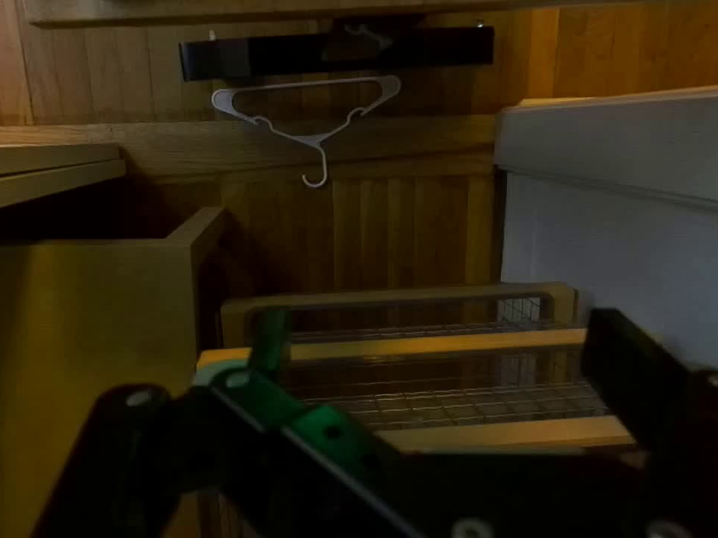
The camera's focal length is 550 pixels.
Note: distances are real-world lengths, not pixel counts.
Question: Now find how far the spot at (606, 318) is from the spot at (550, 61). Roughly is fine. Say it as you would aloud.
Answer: One hundred thirteen centimetres

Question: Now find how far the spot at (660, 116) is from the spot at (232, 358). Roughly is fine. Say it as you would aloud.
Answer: Sixty-two centimetres

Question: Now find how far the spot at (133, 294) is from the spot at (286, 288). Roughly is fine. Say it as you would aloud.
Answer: Forty-nine centimetres

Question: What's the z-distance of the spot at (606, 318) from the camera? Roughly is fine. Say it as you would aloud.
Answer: Fifteen centimetres

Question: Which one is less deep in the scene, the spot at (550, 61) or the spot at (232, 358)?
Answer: The spot at (232, 358)

